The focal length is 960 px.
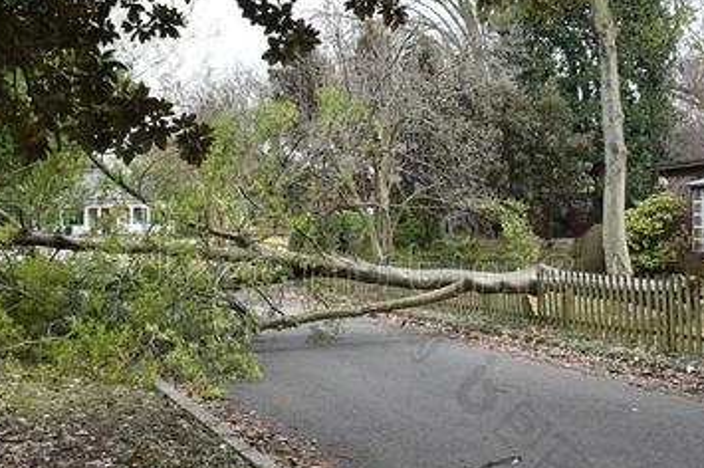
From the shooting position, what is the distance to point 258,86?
2849 cm

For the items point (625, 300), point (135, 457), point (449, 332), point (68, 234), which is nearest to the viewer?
point (135, 457)

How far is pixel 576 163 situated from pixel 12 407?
22919 millimetres

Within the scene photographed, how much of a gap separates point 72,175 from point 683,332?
7.97 metres

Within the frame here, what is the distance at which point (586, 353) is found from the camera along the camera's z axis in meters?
13.6

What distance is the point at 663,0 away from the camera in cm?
2864

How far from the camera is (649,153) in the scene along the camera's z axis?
104 ft

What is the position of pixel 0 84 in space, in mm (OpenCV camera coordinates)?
(-2214, -943, 6108)

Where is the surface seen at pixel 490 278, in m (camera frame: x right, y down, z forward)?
(2.44, 0.78, 16.87)

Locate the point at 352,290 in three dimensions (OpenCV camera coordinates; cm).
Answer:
(0, 122, 2065)

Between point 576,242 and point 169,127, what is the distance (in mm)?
21008

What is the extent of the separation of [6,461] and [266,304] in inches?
256

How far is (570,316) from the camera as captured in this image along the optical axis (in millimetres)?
15709

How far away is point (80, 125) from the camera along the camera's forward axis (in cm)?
588

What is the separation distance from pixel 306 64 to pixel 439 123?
3.98m

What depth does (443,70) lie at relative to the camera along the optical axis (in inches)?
1068

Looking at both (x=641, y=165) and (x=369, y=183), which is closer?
(x=369, y=183)

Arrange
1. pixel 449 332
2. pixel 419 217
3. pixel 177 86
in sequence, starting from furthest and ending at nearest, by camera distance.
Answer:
pixel 419 217
pixel 177 86
pixel 449 332

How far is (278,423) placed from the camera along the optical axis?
9.39 metres

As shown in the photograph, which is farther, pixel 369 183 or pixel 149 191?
pixel 369 183

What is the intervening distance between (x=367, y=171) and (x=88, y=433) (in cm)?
1725

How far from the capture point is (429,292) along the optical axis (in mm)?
16725
